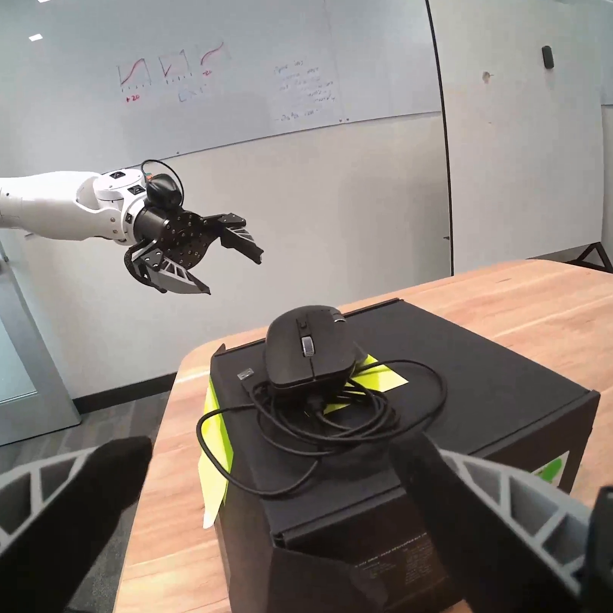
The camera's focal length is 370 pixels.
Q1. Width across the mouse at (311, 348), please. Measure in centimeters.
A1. 6.1 centimeters

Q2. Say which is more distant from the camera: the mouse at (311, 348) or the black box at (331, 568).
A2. the mouse

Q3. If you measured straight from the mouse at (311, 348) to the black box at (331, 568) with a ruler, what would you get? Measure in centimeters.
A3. 12.6 centimeters

